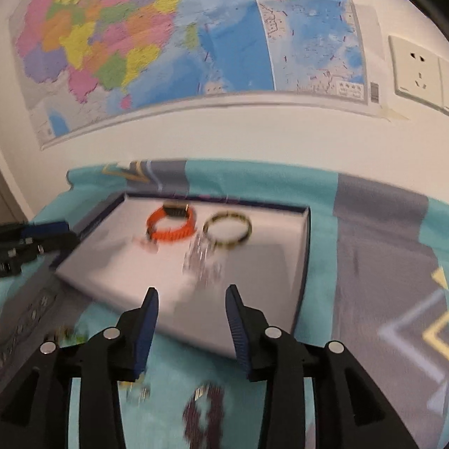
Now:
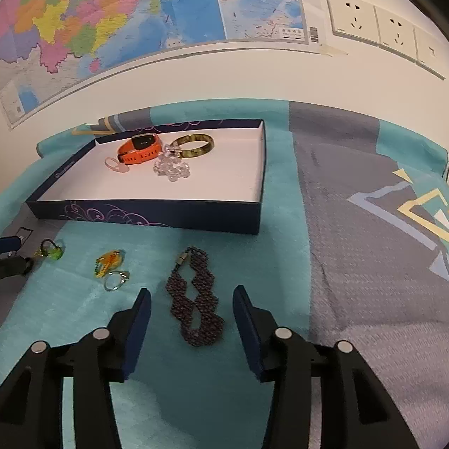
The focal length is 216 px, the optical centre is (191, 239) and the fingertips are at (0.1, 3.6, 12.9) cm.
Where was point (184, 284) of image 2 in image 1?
[198, 414]
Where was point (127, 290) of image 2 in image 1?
[147, 408]
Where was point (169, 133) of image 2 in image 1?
[205, 204]
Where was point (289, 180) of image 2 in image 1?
[325, 300]
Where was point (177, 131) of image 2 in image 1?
[214, 203]
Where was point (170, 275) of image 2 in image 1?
[188, 404]
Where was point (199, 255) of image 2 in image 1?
[216, 391]
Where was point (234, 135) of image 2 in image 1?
[275, 219]
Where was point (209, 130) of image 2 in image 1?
[249, 208]
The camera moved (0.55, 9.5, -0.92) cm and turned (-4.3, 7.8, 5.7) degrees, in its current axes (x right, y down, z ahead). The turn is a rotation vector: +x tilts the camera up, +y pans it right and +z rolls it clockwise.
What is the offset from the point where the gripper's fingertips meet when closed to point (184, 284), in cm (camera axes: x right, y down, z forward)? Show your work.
Same point in image 1: (198, 414)
Lens distortion: too large to triangulate
Depth ≈ 14.7 cm
Right of the camera = (x - centre x) · depth / focal length = (184 - 191) · 14.7 / 216 = -0.5 cm
Down from the camera = (y - centre y) · depth / focal length = (284 - 239) · 14.7 / 216 = 3.1 cm
From the fingertips = (right, down, depth) - fingertips = (-0.5, 3.1, 14.7) - (0.1, 3.6, 12.9) = (-0.6, -0.5, 1.8) cm
Between the fingers? no
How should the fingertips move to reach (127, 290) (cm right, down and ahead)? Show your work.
Same point in image 1: (147, 408)
Lens distortion: too large to triangulate
Depth ≈ 15.1 cm
Right of the camera ≈ -4.7 cm
Down from the camera ≈ 3.8 cm
From the fingertips = (right, down, depth) - fingertips = (-4.7, 3.8, 15.1) - (0.1, 3.6, 12.9) = (-4.8, 0.2, 2.2) cm
Between the fingers? no
